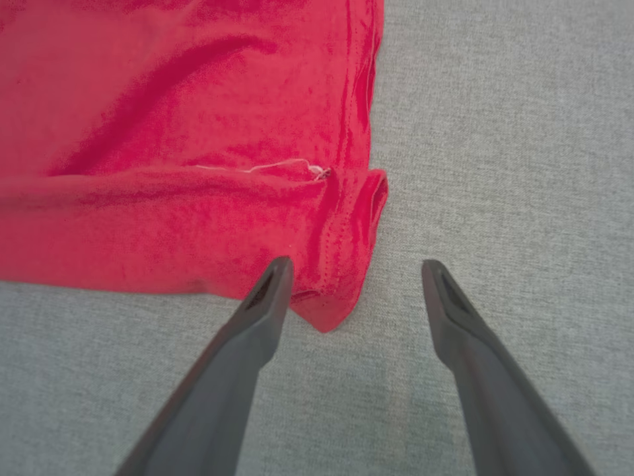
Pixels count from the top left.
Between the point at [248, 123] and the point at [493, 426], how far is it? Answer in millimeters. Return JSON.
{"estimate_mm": 155}
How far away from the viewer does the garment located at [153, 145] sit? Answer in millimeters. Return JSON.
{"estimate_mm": 172}
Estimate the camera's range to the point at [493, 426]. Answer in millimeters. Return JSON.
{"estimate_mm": 58}
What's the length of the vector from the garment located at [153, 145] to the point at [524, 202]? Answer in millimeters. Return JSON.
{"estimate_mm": 186}
